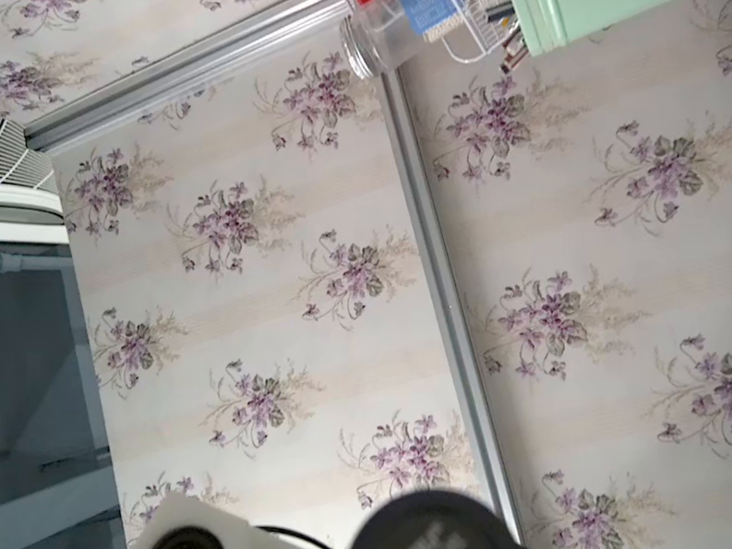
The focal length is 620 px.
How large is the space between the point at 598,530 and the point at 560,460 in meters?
0.08

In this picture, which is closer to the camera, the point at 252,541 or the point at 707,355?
the point at 252,541

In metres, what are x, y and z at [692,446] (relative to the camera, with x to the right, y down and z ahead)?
(0.361, 0.175, 0.658)

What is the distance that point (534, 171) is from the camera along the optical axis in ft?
2.38

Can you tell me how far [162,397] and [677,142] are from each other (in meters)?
0.77

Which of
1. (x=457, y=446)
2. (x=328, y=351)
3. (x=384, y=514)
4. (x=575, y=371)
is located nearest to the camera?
(x=384, y=514)

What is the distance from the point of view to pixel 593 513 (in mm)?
705

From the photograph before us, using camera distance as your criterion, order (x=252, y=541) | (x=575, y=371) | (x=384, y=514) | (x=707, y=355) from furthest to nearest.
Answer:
(x=575, y=371) → (x=707, y=355) → (x=252, y=541) → (x=384, y=514)

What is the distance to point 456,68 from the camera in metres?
0.76

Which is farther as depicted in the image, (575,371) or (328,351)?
(328,351)

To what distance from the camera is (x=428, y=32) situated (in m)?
0.56

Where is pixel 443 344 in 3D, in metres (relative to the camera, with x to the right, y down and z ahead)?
(0.097, 0.077, 0.738)

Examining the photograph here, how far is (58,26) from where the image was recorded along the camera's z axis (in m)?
0.77

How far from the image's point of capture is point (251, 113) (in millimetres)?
881

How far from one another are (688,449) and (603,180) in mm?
294

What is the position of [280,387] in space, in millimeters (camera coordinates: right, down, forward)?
(-112, 142, 870)

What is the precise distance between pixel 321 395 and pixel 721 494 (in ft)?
1.60

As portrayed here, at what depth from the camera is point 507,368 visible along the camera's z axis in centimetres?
74.4

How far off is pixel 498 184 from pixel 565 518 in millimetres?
376

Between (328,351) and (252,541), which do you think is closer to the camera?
(252,541)

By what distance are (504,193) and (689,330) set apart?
25.4 cm

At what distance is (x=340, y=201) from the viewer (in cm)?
82.8

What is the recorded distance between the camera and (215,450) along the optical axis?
915 millimetres
